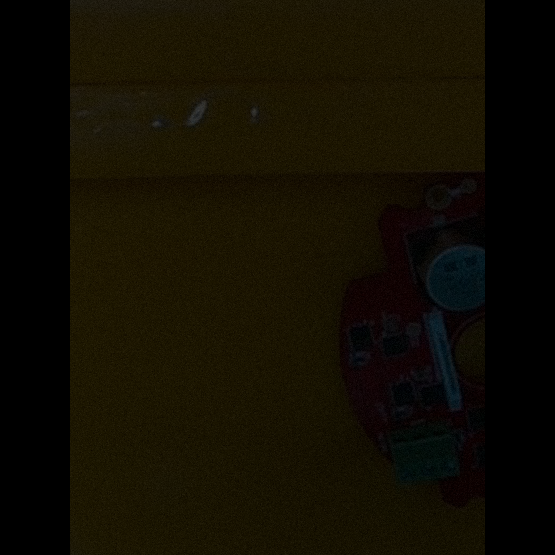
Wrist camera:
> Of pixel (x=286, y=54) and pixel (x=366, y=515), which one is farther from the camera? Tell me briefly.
Pixel (x=366, y=515).
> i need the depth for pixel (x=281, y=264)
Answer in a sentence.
It's 21.2 cm away.
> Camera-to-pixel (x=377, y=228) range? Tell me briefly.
21.3 cm, roughly.
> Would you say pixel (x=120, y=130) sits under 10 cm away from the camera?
No.
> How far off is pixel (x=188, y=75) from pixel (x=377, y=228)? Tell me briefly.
Best guess: 8.7 cm.
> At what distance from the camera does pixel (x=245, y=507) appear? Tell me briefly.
Looks like 22.9 cm.
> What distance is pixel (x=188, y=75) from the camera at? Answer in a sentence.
That's 13.9 cm.
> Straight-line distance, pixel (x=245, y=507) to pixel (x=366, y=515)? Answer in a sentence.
That's roughly 3.4 cm.
